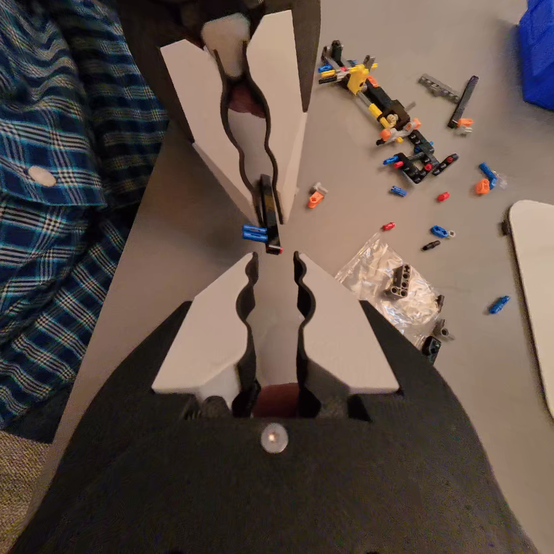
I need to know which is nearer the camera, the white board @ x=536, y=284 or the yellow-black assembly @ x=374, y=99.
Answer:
The white board
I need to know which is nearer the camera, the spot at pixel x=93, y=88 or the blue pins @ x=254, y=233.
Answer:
The blue pins @ x=254, y=233
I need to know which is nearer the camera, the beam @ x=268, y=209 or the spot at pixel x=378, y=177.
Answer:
The beam @ x=268, y=209
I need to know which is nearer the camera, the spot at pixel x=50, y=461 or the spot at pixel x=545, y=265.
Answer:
The spot at pixel x=50, y=461
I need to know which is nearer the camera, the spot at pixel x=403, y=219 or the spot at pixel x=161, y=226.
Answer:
The spot at pixel x=161, y=226
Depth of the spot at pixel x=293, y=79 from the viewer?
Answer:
0.120m
